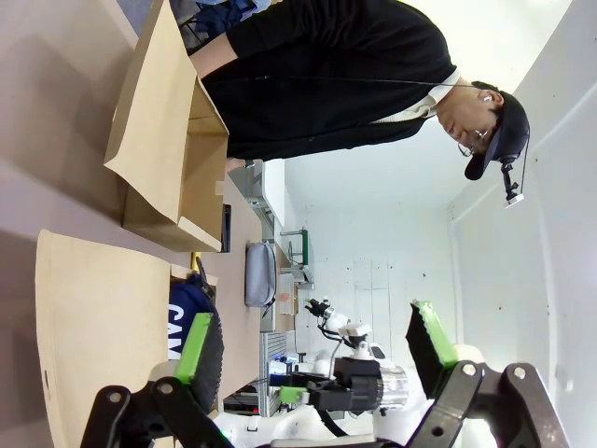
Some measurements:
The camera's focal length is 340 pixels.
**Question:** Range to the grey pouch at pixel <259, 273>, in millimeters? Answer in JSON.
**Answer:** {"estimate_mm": 1093}

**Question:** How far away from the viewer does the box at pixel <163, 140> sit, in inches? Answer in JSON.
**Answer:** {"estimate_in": 13.7}

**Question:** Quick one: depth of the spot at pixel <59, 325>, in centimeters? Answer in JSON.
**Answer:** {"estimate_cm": 20.7}

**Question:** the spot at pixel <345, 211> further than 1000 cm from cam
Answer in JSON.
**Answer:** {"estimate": false}

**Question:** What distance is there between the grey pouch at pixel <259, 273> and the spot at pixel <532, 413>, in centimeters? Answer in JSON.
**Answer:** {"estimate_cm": 104.5}

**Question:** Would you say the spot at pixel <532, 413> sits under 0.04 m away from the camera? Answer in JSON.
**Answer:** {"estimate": false}

